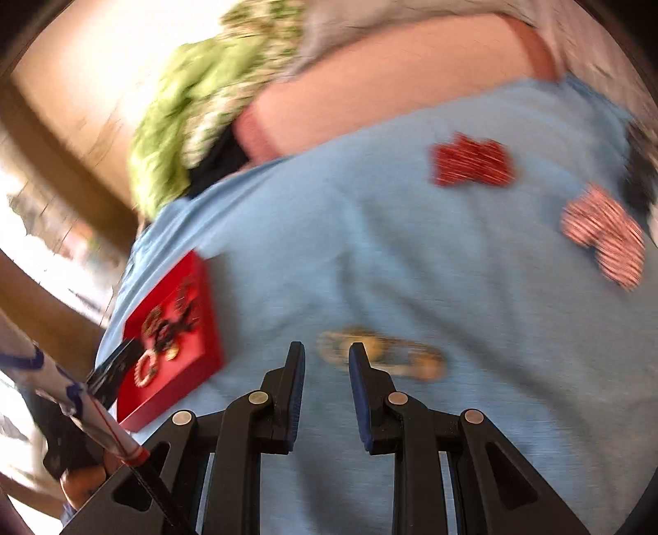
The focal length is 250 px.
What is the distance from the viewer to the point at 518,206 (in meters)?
0.176

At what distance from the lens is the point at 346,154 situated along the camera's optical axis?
37.7 cm

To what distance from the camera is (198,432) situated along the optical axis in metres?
0.063

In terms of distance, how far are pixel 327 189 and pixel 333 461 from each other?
0.322 metres

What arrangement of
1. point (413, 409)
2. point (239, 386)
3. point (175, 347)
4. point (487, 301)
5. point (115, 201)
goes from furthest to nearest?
1. point (115, 201)
2. point (175, 347)
3. point (239, 386)
4. point (487, 301)
5. point (413, 409)

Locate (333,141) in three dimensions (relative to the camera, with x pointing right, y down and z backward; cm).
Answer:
(1.7, -27.9, -43.9)

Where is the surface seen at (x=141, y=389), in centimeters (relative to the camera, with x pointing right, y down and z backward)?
(-29.5, 16.9, -30.0)

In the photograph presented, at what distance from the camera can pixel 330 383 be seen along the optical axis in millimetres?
184

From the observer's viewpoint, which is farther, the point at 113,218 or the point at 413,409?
the point at 113,218

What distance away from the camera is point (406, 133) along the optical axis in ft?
1.088

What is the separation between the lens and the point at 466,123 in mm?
277

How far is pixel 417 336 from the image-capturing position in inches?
6.73

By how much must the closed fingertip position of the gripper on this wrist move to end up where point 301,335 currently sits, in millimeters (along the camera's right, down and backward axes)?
(-22, 10, -95)

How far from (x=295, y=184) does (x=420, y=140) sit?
0.705ft

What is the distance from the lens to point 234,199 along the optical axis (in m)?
0.497

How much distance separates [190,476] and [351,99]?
1.860 feet

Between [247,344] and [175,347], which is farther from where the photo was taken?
[175,347]

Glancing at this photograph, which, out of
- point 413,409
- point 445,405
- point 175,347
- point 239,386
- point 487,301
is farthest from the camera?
point 175,347

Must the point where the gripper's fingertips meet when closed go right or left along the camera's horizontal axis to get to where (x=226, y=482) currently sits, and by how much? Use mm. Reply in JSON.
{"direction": "left", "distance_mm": 24}

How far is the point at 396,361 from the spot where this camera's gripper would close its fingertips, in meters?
0.066

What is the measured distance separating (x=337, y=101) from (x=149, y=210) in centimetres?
65.9

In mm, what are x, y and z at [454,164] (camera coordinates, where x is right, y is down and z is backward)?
(130, -120, -209)

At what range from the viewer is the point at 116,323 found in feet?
1.603

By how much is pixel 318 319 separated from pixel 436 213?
0.152m

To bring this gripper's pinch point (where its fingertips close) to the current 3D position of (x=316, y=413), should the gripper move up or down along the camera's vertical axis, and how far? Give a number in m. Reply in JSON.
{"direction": "down", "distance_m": 0.061}

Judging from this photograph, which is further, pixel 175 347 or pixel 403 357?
pixel 175 347

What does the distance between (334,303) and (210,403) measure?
0.171 m
